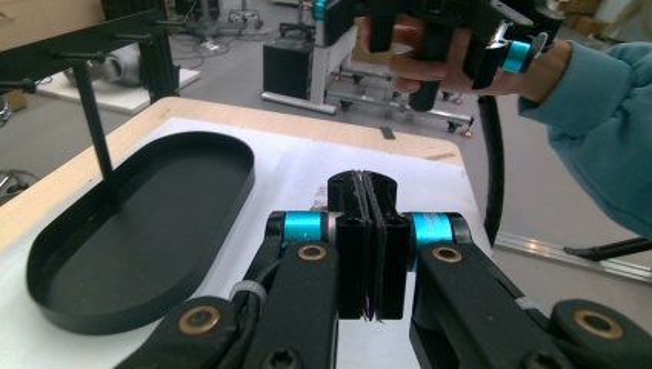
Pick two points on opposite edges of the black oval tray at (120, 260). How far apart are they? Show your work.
Real span ≈ 28.5 cm
Edges: (48, 319), (250, 151)
Span in the image = sqrt((250 - 48)^2 + (319 - 151)^2) = 263 px
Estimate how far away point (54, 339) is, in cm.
26.5
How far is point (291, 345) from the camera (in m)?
0.047
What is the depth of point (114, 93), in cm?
203.8
